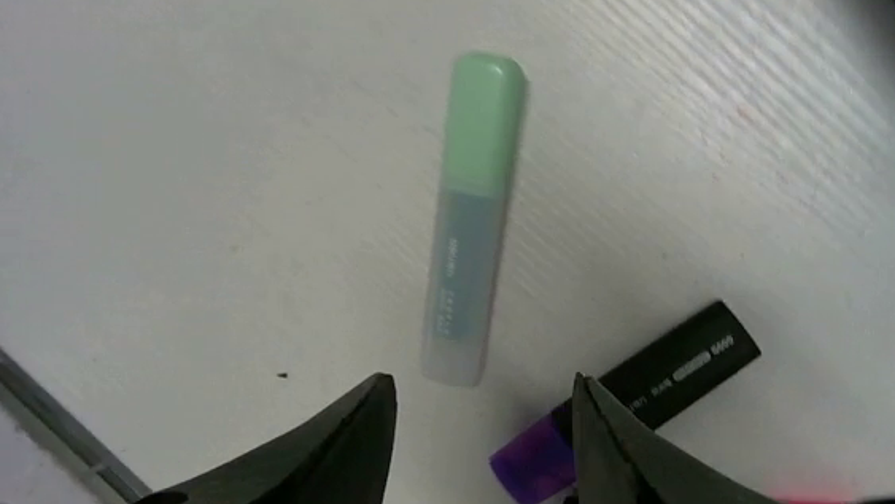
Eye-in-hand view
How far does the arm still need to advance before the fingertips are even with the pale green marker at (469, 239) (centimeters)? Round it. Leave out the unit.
8

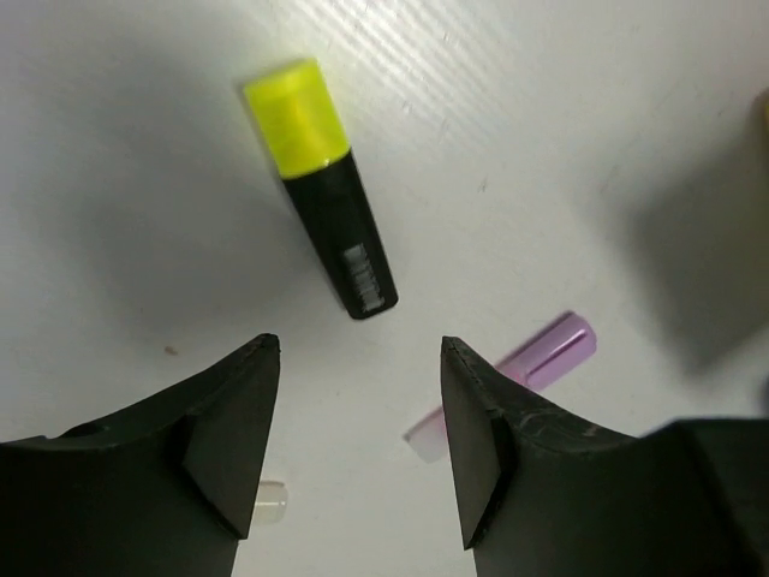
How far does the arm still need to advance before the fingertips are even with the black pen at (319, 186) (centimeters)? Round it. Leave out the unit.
6

